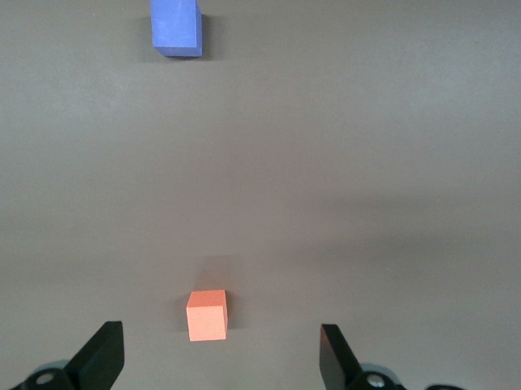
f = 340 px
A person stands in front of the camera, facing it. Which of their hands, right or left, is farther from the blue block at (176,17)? Left.
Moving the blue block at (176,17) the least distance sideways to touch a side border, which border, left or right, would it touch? Left.
